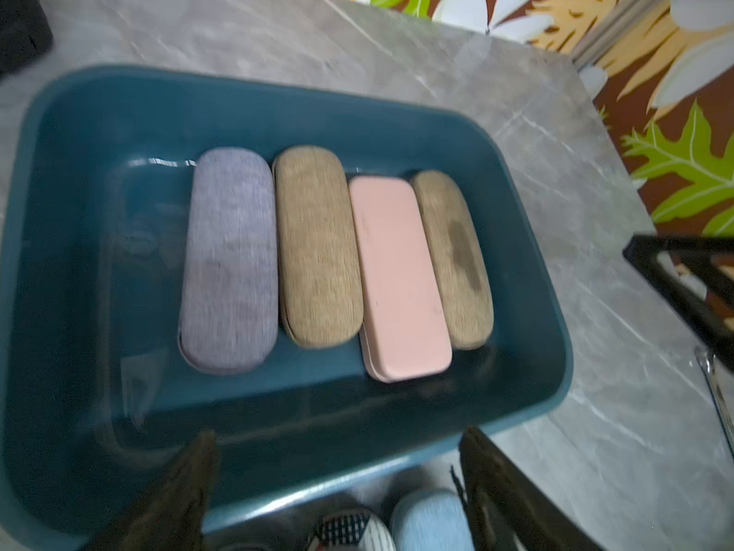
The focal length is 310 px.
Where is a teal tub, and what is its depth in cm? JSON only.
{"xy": [95, 401], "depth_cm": 18.8}
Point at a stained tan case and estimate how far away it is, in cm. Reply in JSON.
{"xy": [456, 253], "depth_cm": 28.1}
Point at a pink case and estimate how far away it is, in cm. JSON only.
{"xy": [406, 343], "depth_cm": 24.1}
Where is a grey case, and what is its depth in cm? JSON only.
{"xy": [230, 276], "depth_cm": 20.7}
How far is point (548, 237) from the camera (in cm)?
39.3
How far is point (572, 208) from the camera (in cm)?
42.9
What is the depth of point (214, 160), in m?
0.238
